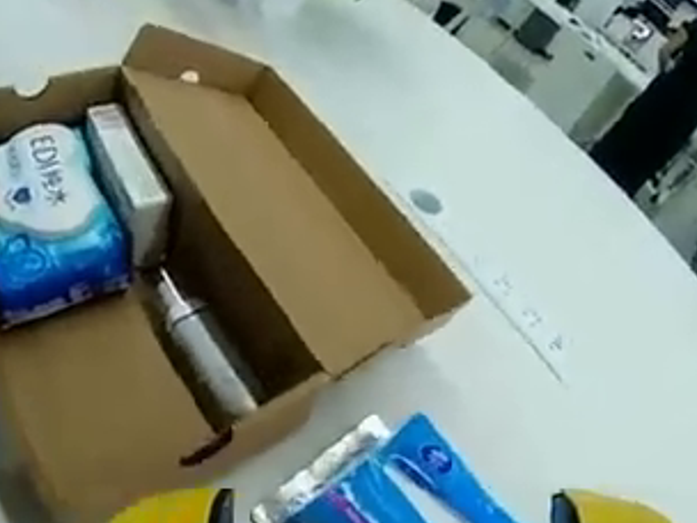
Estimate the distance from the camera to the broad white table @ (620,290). 24 inches
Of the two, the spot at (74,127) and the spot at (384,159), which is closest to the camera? The spot at (74,127)
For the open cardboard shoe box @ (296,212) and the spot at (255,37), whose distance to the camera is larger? The spot at (255,37)
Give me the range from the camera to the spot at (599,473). 15 inches
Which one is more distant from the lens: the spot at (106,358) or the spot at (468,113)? The spot at (468,113)
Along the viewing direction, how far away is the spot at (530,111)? 37 inches
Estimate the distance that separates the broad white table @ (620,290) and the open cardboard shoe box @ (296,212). 20 inches
